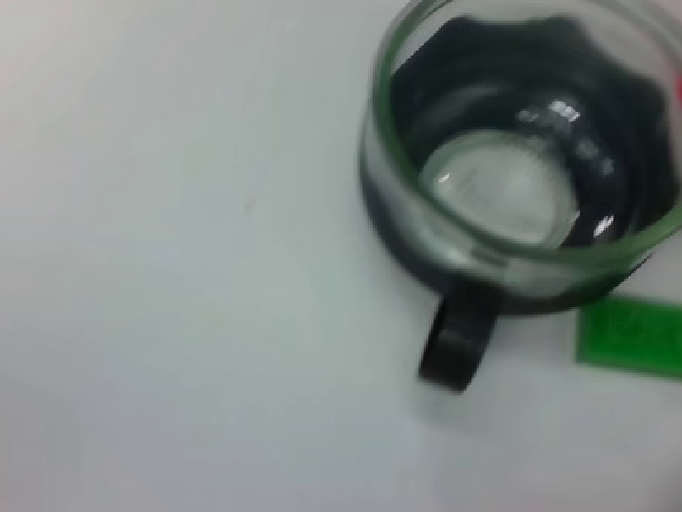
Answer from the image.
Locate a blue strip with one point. I can't see the blue strip here.
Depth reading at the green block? The depth is 0.254 m.
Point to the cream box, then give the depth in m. This image doesn't seem to have a cream box in it.
